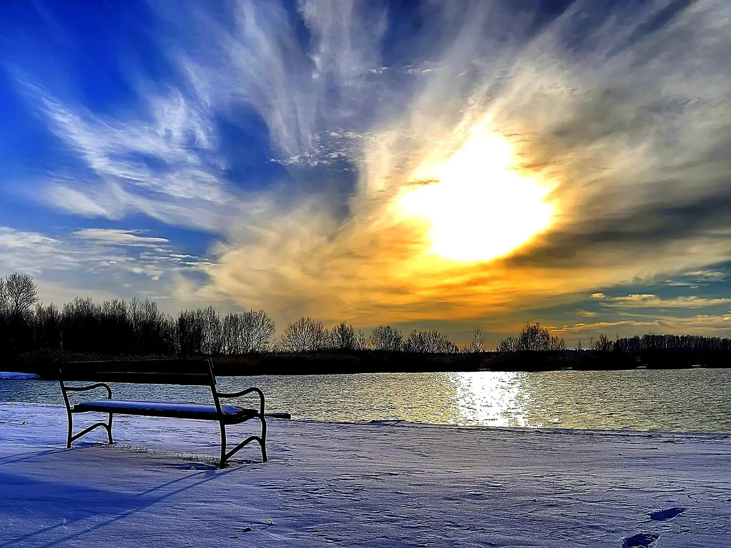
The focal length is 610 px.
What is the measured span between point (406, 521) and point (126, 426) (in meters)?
7.28

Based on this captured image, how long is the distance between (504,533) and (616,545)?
596 mm

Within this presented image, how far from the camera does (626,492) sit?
4.74 meters

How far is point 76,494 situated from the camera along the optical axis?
4375 mm

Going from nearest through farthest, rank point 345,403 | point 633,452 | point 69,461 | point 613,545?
1. point 613,545
2. point 69,461
3. point 633,452
4. point 345,403

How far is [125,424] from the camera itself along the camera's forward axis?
10.0m

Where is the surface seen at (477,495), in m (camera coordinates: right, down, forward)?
(0.84, 1.67, 4.61)

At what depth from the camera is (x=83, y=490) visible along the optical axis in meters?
4.51

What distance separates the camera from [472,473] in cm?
580

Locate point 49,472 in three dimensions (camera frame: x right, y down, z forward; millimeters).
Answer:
(-2726, 1720, 5141)

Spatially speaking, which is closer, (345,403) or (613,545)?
(613,545)

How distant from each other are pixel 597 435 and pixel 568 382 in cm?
4140

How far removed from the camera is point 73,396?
27259mm

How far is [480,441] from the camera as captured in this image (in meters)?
8.91

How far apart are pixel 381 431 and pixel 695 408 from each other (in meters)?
17.7

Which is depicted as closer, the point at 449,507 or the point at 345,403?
the point at 449,507

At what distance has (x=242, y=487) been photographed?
4.80 metres

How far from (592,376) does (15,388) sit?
174 ft

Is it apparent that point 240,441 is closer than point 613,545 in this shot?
No

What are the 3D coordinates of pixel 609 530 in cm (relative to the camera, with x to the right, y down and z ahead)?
(144, 152, 365)

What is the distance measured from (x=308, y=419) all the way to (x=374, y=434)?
3704 millimetres

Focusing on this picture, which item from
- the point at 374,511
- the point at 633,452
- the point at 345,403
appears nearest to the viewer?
the point at 374,511

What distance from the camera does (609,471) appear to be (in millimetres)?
6031
